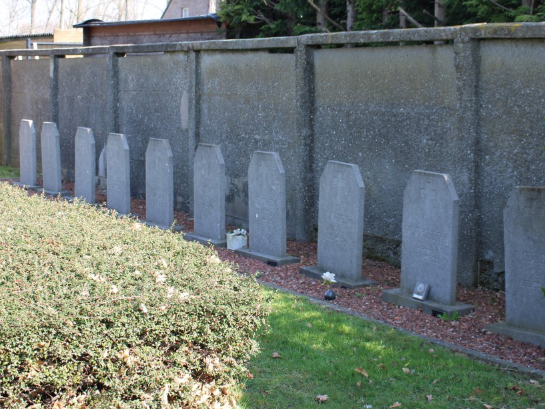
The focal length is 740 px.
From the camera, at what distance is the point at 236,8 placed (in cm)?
1510

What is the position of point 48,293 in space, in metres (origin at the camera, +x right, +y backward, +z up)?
(-1.29, -4.30, -0.51)

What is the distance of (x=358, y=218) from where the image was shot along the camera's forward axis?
7.66m

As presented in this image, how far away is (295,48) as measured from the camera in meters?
9.88

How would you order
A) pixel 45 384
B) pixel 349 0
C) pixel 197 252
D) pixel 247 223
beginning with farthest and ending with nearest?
1. pixel 349 0
2. pixel 247 223
3. pixel 197 252
4. pixel 45 384

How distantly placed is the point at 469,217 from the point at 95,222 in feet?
12.4

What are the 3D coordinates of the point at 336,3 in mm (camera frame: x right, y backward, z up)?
(1244, -14383, 3900)

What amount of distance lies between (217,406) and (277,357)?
1104 mm

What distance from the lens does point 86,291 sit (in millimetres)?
4311

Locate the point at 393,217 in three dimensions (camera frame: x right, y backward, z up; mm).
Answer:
(1425, -8677, -157)

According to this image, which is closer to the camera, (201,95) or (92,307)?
(92,307)

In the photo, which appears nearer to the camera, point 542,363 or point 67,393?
point 67,393

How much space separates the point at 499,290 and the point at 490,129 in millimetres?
1647

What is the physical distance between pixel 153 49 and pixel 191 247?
7.75 metres

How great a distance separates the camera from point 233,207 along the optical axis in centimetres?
1123

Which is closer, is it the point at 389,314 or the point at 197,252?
the point at 197,252

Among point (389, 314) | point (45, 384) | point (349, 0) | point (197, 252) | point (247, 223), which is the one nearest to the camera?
point (45, 384)

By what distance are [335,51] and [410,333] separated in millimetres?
4261

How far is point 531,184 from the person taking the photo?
716cm

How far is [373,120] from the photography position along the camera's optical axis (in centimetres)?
878

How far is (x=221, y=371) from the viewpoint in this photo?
4.75 meters

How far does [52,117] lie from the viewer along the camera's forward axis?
15.8 m

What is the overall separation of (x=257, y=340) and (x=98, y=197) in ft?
27.0
